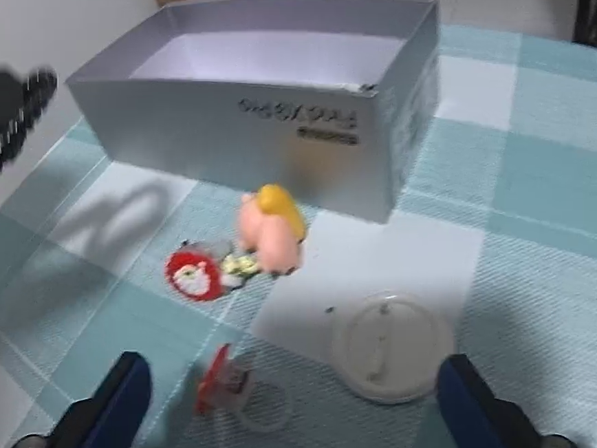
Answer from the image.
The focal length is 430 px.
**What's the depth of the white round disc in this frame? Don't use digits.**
five inches

